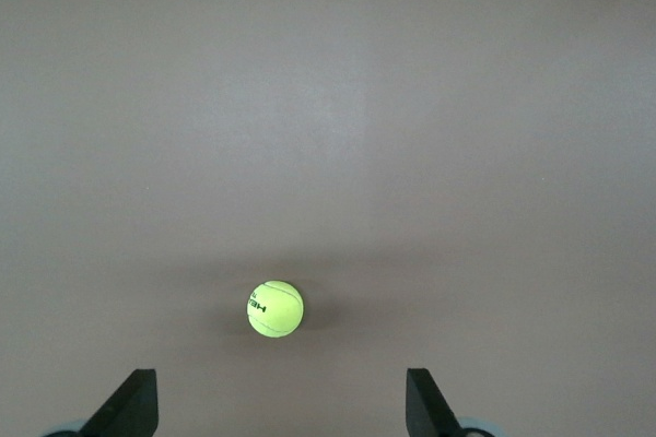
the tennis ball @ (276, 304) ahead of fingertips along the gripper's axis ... 31 cm
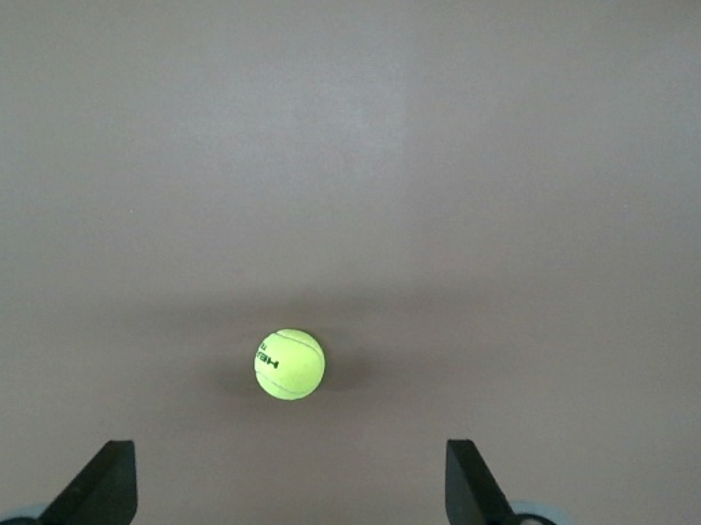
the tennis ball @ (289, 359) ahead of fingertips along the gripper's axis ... 30 cm
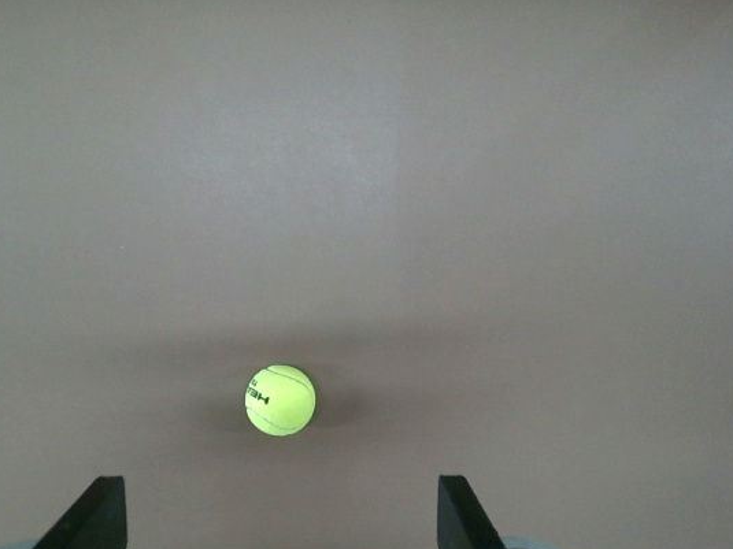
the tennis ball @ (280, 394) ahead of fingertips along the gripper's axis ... 31 cm
